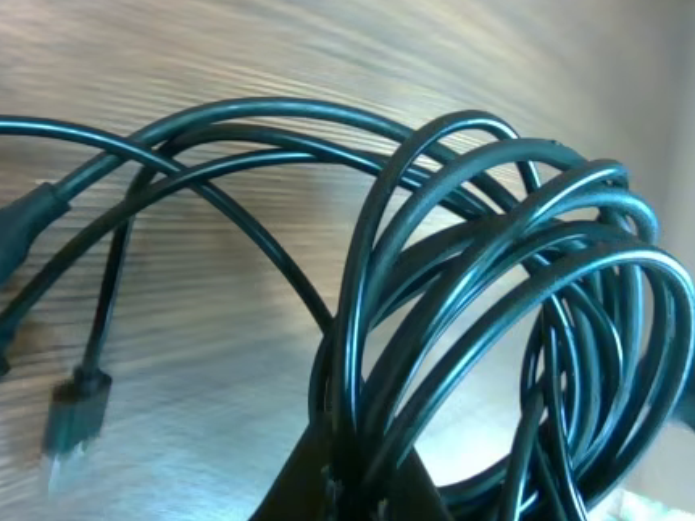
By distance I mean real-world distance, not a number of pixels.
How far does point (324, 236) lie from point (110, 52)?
3.70 inches

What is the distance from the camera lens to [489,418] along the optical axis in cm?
34.4

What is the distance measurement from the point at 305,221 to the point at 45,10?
97 mm

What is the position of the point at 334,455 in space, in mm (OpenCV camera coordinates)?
(-2, 29, 78)

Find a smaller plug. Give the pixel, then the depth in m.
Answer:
(76, 418), 0.129 m

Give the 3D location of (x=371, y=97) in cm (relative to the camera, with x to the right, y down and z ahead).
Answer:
(1.0, -6.4, 20.4)

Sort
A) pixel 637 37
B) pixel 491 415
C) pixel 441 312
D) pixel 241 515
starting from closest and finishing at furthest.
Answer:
pixel 441 312, pixel 241 515, pixel 491 415, pixel 637 37

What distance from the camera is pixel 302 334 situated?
0.194 meters

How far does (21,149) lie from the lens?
116 mm

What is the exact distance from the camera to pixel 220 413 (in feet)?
0.558

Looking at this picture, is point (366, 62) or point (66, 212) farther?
point (366, 62)

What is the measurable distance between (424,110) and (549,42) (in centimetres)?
15.5

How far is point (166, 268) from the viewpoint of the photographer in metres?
0.148

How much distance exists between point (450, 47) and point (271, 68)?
4.47 inches

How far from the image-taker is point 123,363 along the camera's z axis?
14.2 centimetres

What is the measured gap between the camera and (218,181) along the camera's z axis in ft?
0.512

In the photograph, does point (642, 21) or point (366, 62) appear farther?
point (642, 21)

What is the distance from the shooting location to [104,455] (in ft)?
0.465
